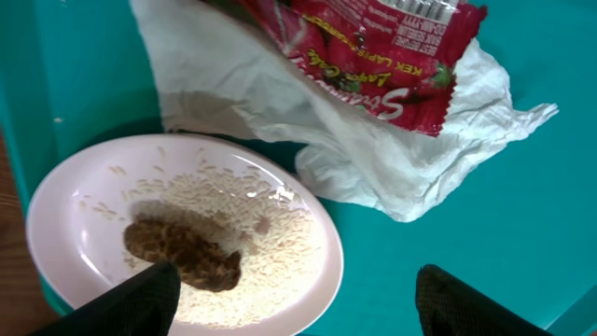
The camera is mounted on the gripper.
How far away is the white plate at pixel [73, 238] from the hand's fingertips?
Answer:
17.4 cm
